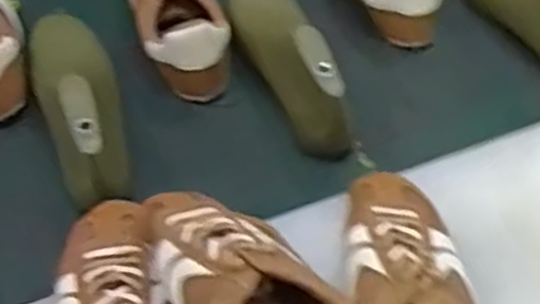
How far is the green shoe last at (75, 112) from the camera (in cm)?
83.5
